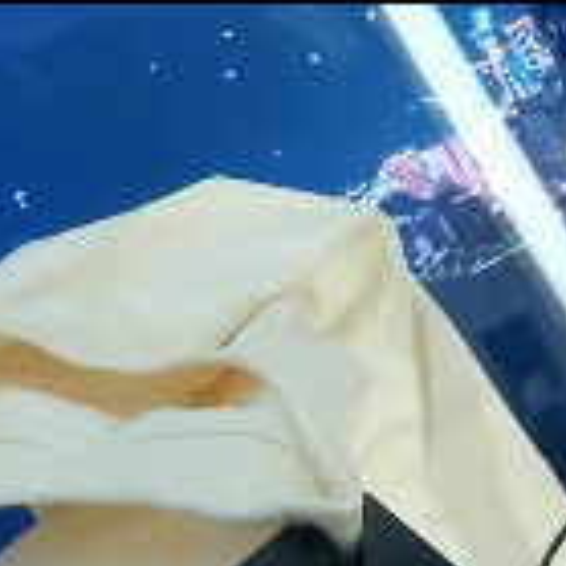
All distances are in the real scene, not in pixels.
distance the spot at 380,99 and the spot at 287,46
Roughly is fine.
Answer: About 6 cm apart.
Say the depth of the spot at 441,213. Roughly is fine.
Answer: 58 cm from the camera.
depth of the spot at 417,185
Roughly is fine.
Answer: The spot at 417,185 sits about 58 cm away.
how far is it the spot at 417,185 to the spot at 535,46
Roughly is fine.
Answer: Close to 14 cm.
